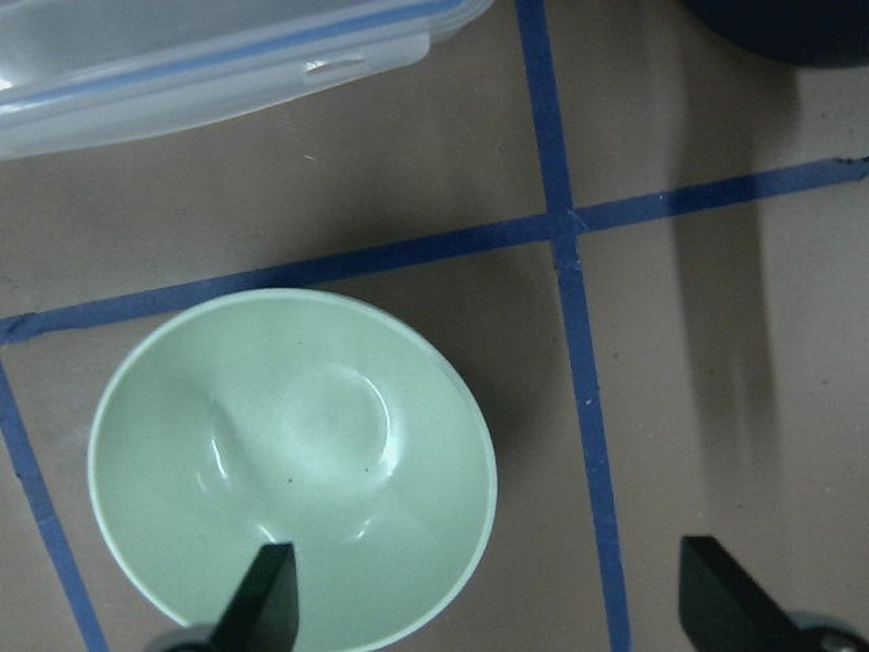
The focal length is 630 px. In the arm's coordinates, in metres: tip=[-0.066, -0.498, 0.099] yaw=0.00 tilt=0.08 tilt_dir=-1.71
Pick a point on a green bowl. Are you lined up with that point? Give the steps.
Green bowl: pixel (279, 414)
Where the gripper would land: (475, 477)
Gap right in the image ≈ -0.077 m
Gap up in the image ≈ 0.005 m
Image right, in the arm's axes = (cos(yaw), sin(yaw)) = (cos(0.00), sin(0.00)) = (1.000, 0.000)
Image up, in the arm's axes = (-sin(yaw), cos(yaw)) = (0.000, 1.000)
Move = gap right × image right + gap up × image up = -0.077 × (1.000, 0.000) + 0.005 × (0.000, 1.000) = (-0.077, 0.005) m
New position = tip + move = (-0.066, -0.498) + (-0.077, 0.005) = (-0.143, -0.493) m
Distance to move = √((-0.077)² + 0.005²) = 0.077 m
Lined up (within 0.02 m)? 0.077 ≥ 0.02, so no
